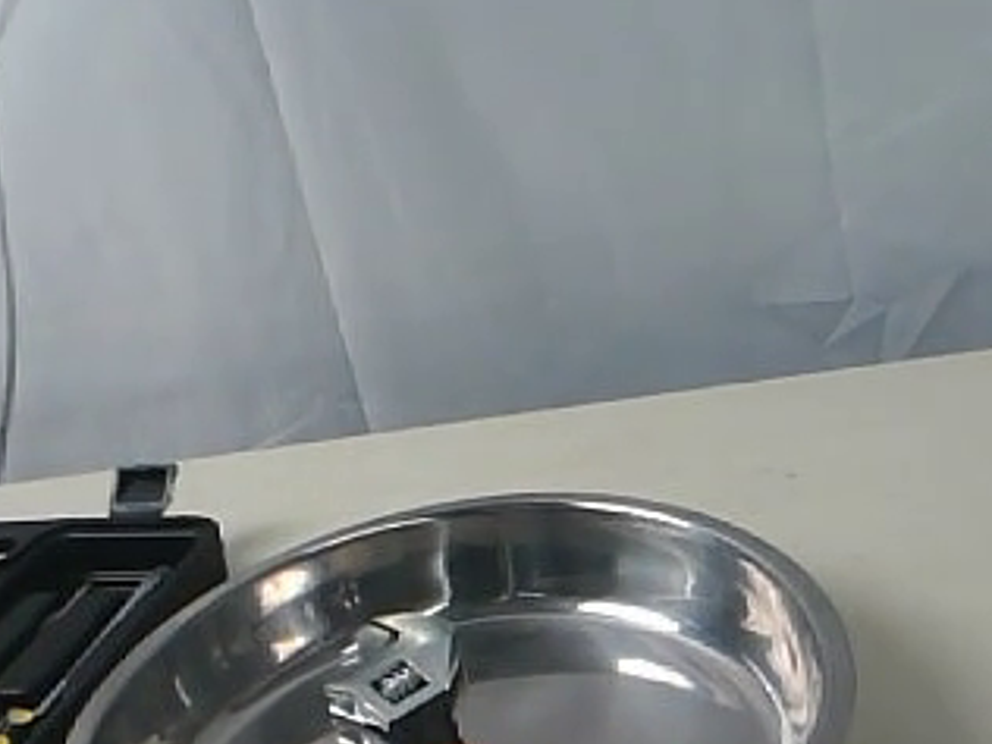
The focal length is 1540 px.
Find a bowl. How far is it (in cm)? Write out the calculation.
Location: (676, 676)
Edge pixels: (67, 741), (851, 708)
Size in the image = √((851 − 67)² + (741 − 708)²) = 785 px
True size ≈ 23.7 cm
Distance = focal length × true size ÷ size in the image = 1540 × 23.7 ÷ 785 = 46.5 cm
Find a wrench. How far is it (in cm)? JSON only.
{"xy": [403, 679], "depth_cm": 53.3}
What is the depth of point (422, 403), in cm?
79.3
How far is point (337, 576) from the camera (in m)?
0.560
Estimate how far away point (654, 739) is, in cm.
48.5
